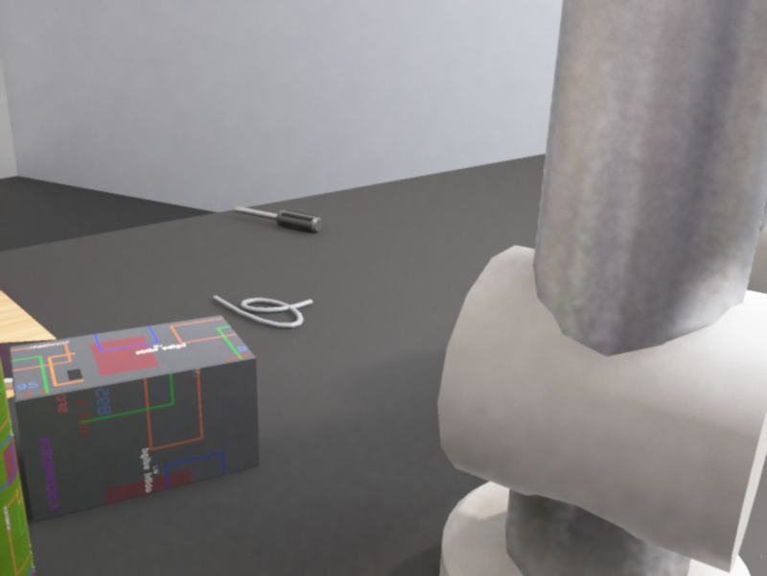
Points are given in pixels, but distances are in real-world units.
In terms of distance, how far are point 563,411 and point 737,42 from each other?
0.424 ft

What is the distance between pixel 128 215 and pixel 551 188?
342.1 centimetres

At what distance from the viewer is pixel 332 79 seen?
3.022 m

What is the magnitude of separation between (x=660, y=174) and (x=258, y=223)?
30.61 inches

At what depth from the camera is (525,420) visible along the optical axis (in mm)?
262

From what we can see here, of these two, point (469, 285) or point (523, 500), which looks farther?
point (469, 285)

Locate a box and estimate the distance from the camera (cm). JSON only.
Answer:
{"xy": [133, 412], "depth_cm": 38.3}

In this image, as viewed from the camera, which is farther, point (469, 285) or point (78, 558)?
point (469, 285)

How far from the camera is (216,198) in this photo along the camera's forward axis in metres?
3.515

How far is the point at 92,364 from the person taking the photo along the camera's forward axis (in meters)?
0.392

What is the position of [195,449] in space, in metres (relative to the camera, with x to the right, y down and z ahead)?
(-0.106, 0.091, 0.407)

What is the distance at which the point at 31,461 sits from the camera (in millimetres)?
366

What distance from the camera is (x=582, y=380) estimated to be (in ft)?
0.824

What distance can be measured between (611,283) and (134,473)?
0.279 m

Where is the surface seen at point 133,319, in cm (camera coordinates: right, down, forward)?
(-22.0, 2.7, 63.9)

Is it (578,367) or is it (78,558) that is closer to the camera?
(578,367)

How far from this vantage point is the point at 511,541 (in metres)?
0.309

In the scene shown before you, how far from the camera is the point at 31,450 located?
0.364 metres
